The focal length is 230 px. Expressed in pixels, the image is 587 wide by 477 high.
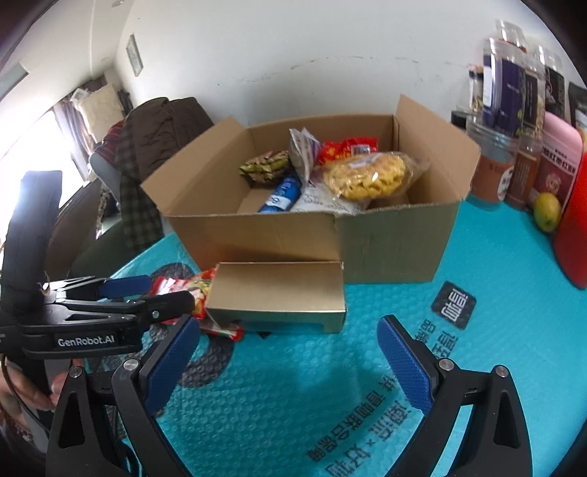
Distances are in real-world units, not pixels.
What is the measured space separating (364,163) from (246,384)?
0.23 meters

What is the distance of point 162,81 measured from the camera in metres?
1.00

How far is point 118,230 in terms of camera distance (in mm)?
743

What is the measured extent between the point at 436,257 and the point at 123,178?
793 millimetres

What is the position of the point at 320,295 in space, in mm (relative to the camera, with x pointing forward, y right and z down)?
(150, 21, 31)

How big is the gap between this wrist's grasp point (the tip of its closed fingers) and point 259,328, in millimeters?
49

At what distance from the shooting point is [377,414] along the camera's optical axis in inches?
4.50

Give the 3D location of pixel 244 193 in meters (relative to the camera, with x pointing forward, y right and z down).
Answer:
(0.325, -0.067, -0.085)

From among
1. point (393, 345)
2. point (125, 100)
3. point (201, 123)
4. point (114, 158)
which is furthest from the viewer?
point (125, 100)

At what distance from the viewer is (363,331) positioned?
0.16m

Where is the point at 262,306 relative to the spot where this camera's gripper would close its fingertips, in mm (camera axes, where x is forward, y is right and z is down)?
(20, -19, 1)

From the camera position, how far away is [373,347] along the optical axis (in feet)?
0.49

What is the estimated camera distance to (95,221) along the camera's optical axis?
887 mm

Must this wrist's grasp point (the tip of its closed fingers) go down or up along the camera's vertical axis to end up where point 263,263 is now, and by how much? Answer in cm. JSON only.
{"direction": "up", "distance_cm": 2.7}

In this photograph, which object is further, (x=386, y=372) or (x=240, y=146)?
(x=240, y=146)

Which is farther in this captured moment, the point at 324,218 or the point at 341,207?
the point at 341,207

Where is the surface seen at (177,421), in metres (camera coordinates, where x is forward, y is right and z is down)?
(0.129, -0.092, 0.140)

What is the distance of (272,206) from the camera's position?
0.812ft

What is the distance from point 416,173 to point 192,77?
3.839 ft

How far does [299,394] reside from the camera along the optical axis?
0.14m

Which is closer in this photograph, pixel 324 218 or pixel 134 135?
pixel 324 218

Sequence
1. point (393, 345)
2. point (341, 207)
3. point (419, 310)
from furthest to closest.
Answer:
point (341, 207) > point (419, 310) > point (393, 345)

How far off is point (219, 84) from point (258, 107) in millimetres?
258

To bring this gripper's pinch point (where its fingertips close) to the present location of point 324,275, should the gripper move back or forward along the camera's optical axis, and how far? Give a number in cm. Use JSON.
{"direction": "forward", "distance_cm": 3.2}

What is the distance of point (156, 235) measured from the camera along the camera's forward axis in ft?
2.12

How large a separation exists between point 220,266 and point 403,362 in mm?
147

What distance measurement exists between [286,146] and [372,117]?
0.15 meters
